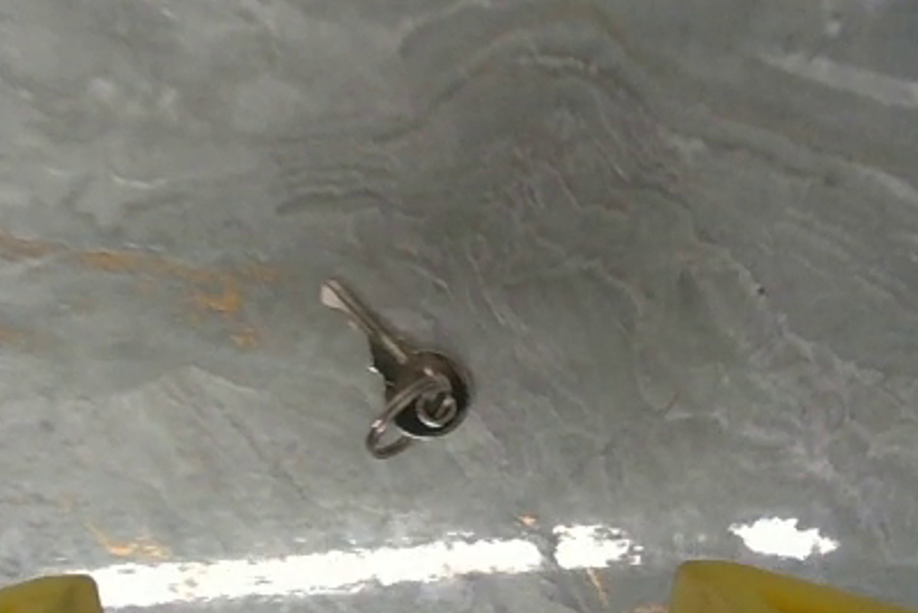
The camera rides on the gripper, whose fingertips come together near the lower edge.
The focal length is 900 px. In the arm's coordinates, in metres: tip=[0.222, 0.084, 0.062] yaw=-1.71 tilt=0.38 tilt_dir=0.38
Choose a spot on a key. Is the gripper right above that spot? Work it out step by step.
Key: pixel (405, 375)
Spot straight below the gripper: (448, 452)
Error right in the picture ≈ -0.007 m
Error up in the picture ≈ 0.013 m
Picture right, in the arm's axes = (cos(yaw), sin(yaw)) = (cos(-1.71), sin(-1.71)) = (-0.139, -0.990)
Picture up, in the arm's axes = (-sin(yaw), cos(yaw)) = (0.990, -0.139)
Move = error right * picture right + error up * picture up = -0.007 * (-0.139, -0.990) + 0.013 * (0.990, -0.139) = (0.014, 0.005) m
Goal = tip + move = (0.222, 0.084) + (0.014, 0.005) = (0.236, 0.089) m
Distance to move = sqrt(0.014^2 + 0.005^2) = 0.015 m
Lined up (within 0.02 m)? 0.015 < 0.02, so yes
